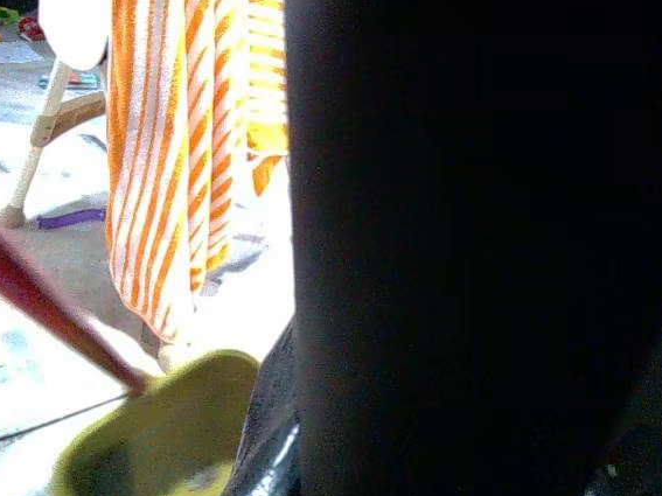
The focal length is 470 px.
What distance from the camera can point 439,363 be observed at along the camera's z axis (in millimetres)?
55

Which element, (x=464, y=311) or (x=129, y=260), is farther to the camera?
(x=129, y=260)

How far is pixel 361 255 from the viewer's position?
0.169 ft

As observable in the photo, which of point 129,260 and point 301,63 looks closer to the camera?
point 301,63

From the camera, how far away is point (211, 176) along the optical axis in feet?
2.943

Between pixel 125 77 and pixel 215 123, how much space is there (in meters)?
0.158

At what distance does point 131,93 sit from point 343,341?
2.732ft

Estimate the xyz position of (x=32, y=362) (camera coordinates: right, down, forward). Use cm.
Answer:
(-57.7, 22.1, 93.4)

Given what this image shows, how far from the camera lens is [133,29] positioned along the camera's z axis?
0.720m

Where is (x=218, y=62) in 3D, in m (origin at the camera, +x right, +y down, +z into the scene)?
(-0.187, -0.312, 0.788)

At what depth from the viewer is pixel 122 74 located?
77.0 cm

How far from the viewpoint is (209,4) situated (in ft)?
2.396

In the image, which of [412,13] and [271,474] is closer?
[412,13]

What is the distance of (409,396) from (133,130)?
2.790 feet

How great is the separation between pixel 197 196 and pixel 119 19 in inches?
12.28

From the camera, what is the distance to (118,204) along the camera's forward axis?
89.0 cm

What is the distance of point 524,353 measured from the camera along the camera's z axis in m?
0.054
